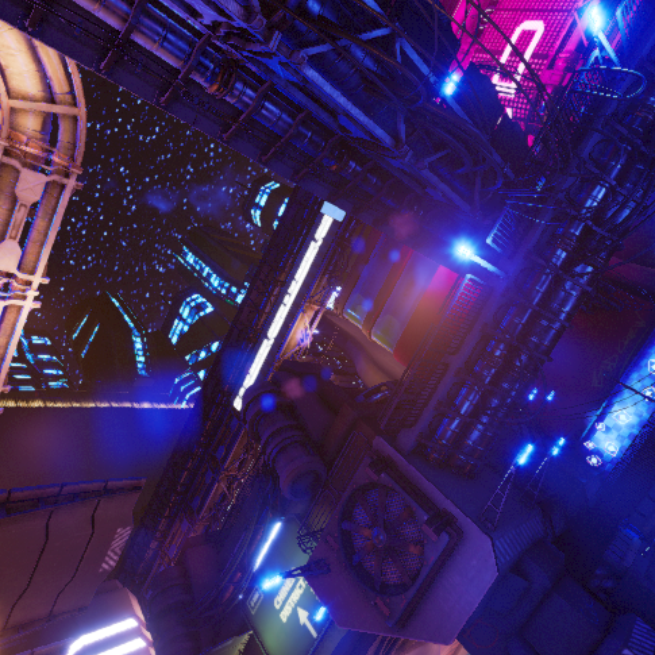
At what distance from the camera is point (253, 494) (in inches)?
1318

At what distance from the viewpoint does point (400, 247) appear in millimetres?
43897

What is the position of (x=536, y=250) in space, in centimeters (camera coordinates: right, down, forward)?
(773, -284, 1559)

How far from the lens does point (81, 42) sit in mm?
10152

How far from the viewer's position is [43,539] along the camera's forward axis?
357 inches

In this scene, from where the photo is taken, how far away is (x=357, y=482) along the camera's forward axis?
1682cm

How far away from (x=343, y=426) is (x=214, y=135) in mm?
16926

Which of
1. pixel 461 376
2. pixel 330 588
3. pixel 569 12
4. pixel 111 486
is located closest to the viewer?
pixel 111 486

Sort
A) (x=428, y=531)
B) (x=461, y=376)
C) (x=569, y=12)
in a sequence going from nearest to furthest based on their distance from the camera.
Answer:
(x=428, y=531)
(x=461, y=376)
(x=569, y=12)

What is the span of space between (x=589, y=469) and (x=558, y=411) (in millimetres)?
4561

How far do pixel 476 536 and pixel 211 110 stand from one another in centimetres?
1591

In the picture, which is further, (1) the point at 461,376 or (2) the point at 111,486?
(1) the point at 461,376

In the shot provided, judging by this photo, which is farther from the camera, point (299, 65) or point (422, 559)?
point (422, 559)

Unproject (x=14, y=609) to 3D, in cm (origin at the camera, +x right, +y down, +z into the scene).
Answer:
(-662, 597, 951)

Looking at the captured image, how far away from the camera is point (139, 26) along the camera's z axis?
9.89 metres

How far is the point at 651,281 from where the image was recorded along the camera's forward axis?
29.4 m

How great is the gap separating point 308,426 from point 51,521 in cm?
1766

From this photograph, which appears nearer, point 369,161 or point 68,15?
point 68,15

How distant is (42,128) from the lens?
49.5 feet

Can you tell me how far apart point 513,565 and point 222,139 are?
17759 millimetres

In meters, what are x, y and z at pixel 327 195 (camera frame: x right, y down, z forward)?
(0.04, -5.15, 16.67)

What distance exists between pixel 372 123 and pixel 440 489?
41.4ft

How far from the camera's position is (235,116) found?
1314cm
